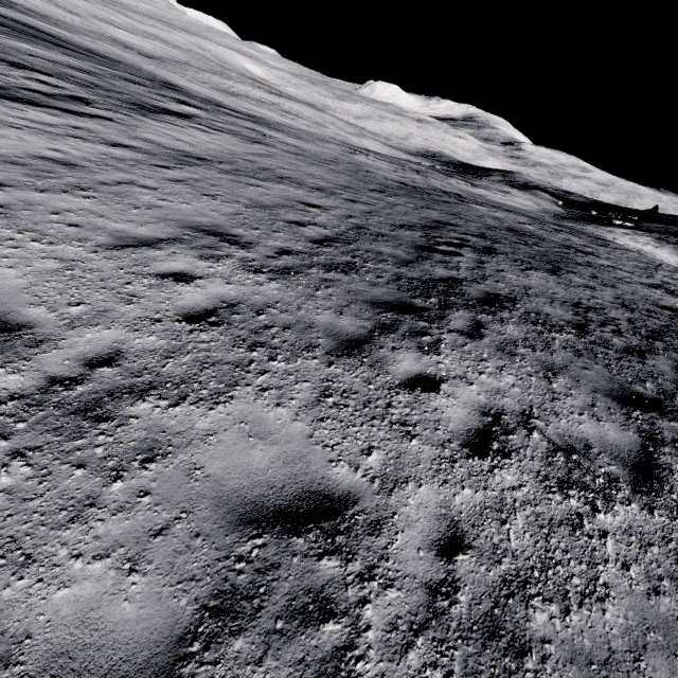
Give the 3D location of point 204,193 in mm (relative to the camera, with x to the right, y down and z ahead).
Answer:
(-3391, -3686, 8578)

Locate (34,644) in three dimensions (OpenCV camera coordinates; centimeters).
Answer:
(-186, 187, 207)

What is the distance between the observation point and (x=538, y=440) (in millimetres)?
4391

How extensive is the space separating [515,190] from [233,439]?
50.0m

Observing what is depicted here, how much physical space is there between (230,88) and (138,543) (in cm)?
7877

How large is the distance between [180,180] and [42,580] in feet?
29.3

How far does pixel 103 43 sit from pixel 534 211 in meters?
63.9

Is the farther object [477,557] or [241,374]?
[241,374]

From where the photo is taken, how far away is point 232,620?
239 cm

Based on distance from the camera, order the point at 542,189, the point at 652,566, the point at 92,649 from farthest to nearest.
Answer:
the point at 542,189 > the point at 652,566 > the point at 92,649

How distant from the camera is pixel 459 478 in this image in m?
3.71

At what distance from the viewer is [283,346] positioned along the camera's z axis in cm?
472

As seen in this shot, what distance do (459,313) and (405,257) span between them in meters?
2.58

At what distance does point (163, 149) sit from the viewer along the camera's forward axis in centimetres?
1056

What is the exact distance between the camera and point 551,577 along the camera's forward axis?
3123 millimetres

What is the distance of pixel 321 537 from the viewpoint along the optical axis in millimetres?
2961

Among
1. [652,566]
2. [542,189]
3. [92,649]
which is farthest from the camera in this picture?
[542,189]

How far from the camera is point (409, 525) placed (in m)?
3.20

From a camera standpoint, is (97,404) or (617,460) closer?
(97,404)

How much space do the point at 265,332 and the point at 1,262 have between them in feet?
11.9

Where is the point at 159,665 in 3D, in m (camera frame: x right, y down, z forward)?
(-1.13, 2.05, 2.13)

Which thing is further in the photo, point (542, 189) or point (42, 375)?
point (542, 189)

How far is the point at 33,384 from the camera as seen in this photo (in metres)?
3.42
